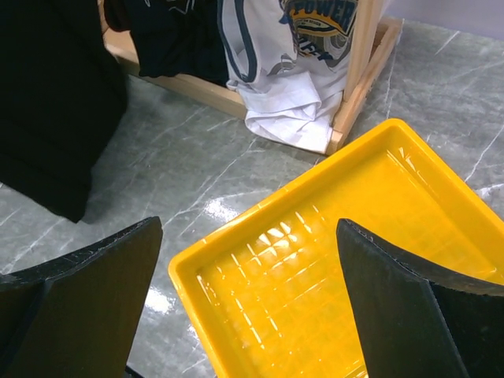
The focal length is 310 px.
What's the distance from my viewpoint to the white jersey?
0.390 meters
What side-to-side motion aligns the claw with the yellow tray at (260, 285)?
0.008 meters to the right
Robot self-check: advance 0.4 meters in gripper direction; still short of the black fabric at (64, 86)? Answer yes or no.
No
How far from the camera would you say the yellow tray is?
0.429 meters
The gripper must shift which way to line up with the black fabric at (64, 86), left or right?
Left
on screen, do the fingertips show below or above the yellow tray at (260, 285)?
Above
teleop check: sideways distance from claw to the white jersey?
0.041 meters to the right
